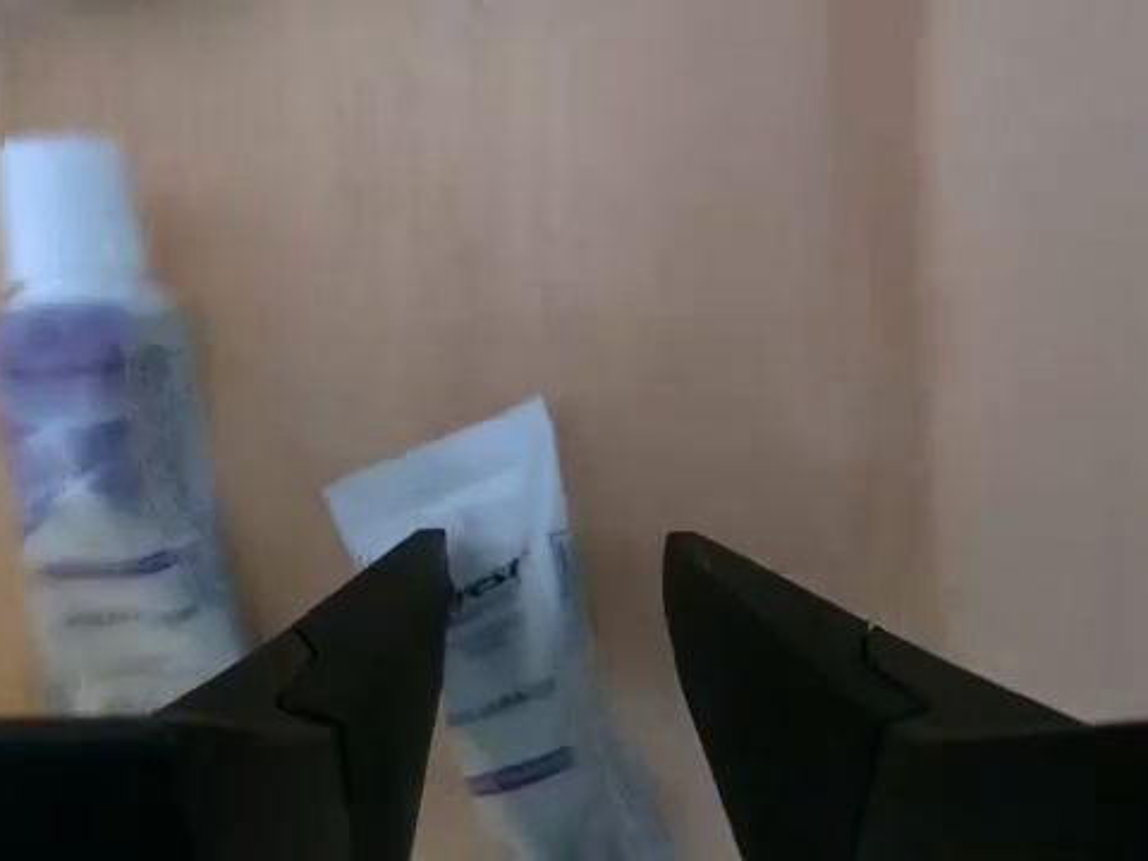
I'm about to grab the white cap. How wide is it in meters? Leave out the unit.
0.015
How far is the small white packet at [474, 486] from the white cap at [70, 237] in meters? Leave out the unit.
0.062
